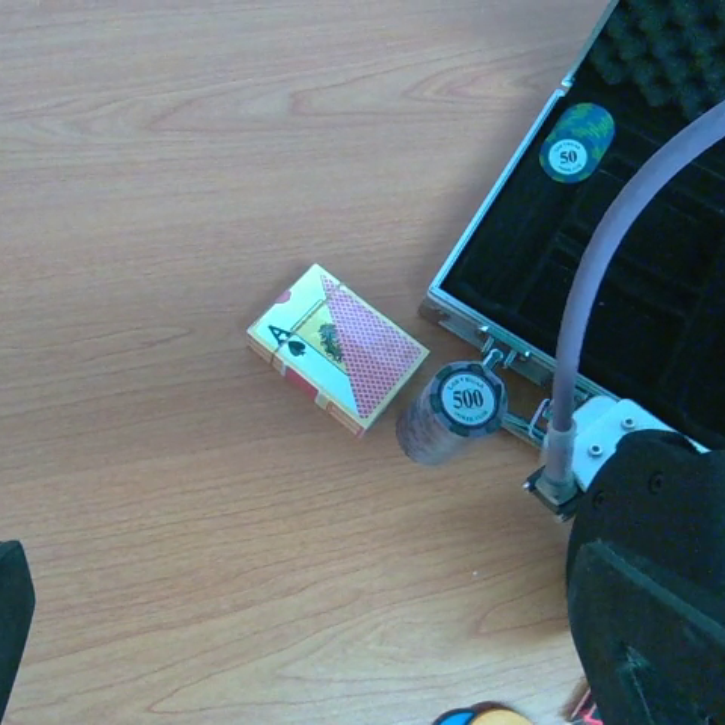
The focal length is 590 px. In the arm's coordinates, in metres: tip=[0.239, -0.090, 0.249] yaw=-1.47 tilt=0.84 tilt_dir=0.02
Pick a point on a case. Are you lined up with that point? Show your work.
Case: pixel (686, 328)
Where the gripper would land if it went straight down: (261, 604)
Offset right in the image: about 0.269 m
Offset up in the image: about 0.163 m
Image right, in the arm's axes = (cos(yaw), sin(yaw)) = (cos(-1.47), sin(-1.47)) = (0.101, -0.995)
Image up, in the arm's axes = (-sin(yaw), cos(yaw)) = (0.995, 0.101)
Move = offset right * image right + offset up * image up = 0.269 * (0.101, -0.995) + 0.163 * (0.995, 0.101) = (0.189, -0.251) m
Goal = tip + move = (0.239, -0.090) + (0.189, -0.251) = (0.428, -0.341) m
Length of the move = sqrt(0.189^2 + (-0.251)^2) = 0.314 m
Lined up (within 0.02 m)? 0.314 >= 0.02, so no
